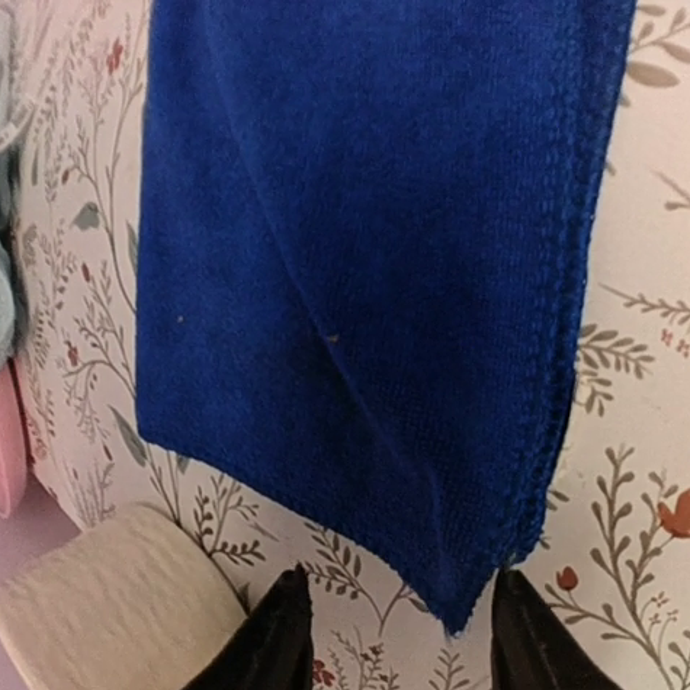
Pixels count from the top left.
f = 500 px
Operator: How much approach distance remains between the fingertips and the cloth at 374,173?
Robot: 4.5 centimetres
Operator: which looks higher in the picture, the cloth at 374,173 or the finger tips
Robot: the cloth at 374,173
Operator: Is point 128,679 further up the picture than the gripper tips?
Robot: no
